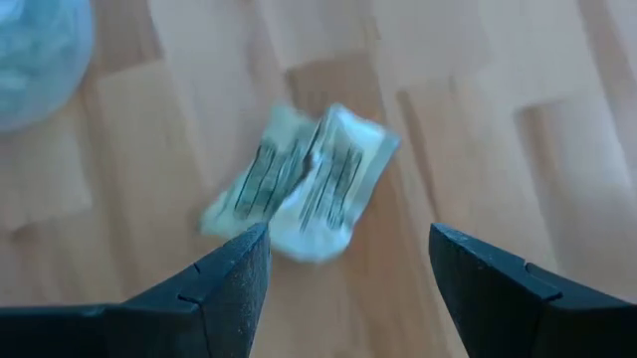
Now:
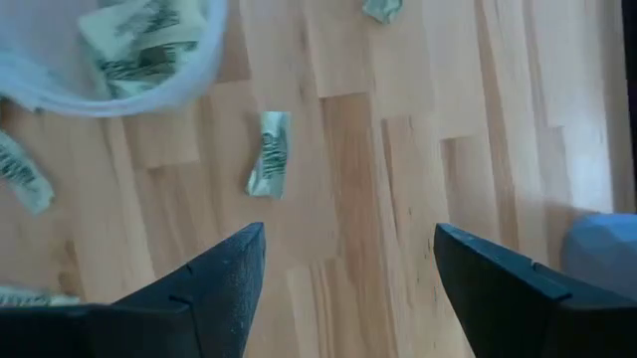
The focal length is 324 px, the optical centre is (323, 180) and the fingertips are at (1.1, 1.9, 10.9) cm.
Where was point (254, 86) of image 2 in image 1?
[170, 68]
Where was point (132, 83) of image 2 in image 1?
out of view
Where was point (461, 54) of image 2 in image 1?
out of view
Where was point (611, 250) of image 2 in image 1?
out of view
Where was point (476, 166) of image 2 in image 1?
[588, 150]
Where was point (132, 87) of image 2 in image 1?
out of view
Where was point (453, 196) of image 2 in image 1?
[553, 204]
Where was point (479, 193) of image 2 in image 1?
[598, 195]
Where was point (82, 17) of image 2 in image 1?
out of view
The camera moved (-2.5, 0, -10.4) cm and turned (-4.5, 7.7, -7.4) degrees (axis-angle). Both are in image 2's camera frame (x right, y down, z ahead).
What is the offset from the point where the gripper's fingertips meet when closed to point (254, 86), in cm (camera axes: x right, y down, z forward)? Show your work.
Same point in image 1: (170, 68)
Lens distortion: small
With the camera's turn undone = (170, 68) rotated by (4.5, -7.7, 7.4) degrees = (126, 5)
Parallax in x = 126 - 254 = -128 px
Pixels from centre = 126 - 323 = -197 px
Depth = (focal length * move right - pixels from centre * move ahead) / parallax = (324 * (-2.5) - (-197) * (-10.4)) / (-128) = (-810 - 2048.8) / (-128) = -2858.8 / (-128) = 22.3 cm
Right of the camera = (x - centre x) * depth / focal length = (254 - 323) * 22.3 / 324 = -4.7 cm
Down from the camera = (y - centre y) * depth / focal length = (86 - 180) * 22.3 / 324 = -6.5 cm
Offset = (right, down, depth) - fingertips = (-4.7, -6.5, 22.3) - (1.1, 1.9, 10.9) = (-5.8, -8.4, 11.4) cm
Between the fingers? no
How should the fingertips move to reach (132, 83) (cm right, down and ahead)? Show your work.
Same point in image 1: out of view, so can't triangulate
Depth ~ 19.5 cm
Right of the camera = (x - centre x) * depth / focal length = (132 - 323) * 19.5 / 324 = -11.5 cm
Down from the camera = (y - centre y) * depth / focal length = (83 - 180) * 19.5 / 324 = -5.8 cm
Offset = (right, down, depth) - fingertips = (-11.5, -5.8, 19.5) - (1.1, 1.9, 10.9) = (-12.6, -7.7, 8.6) cm
Between the fingers? no
